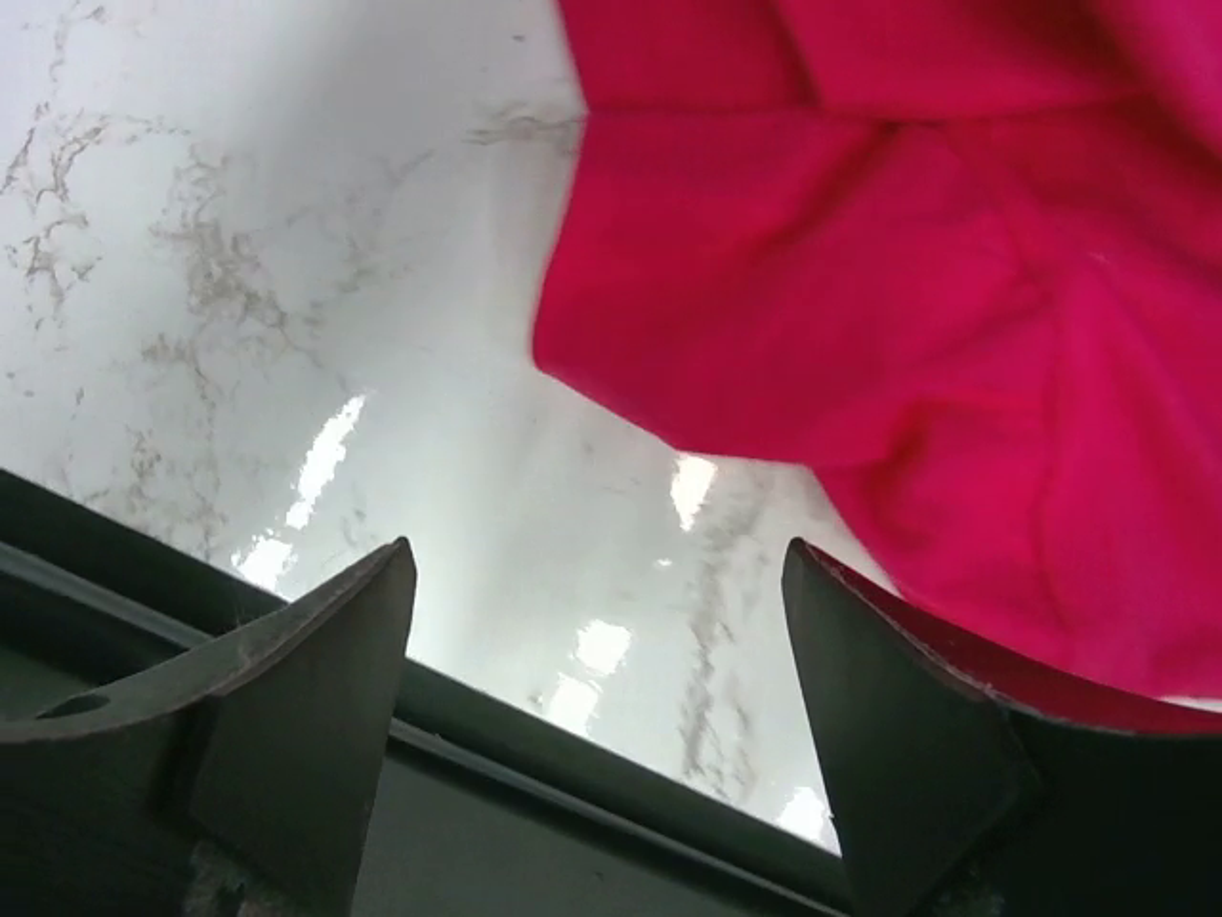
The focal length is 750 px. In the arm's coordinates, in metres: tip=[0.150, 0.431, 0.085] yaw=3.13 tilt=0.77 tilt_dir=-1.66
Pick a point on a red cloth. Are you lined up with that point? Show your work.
Red cloth: pixel (892, 247)
Where the gripper would land if lowered straight down: (582, 507)
Offset right in the image ~ 0.076 m
Offset up in the image ~ 0.069 m
Image right, in the arm's axes = (cos(yaw), sin(yaw)) = (cos(3.13), sin(3.13)) = (-1.000, 0.012)
Image up, in the arm's axes = (-sin(yaw), cos(yaw)) = (-0.012, -1.000)
Move = offset right * image right + offset up * image up = 0.076 * (-1.000, 0.012) + 0.069 * (-0.012, -1.000) = (-0.077, -0.068) m
Goal = tip + move = (0.150, 0.431) + (-0.077, -0.068) = (0.073, 0.363) m
Distance to move = sqrt((-0.077)**2 + (-0.068)**2) = 0.103 m
Lined up (within 0.02 m)? 0.103 >= 0.02, so no
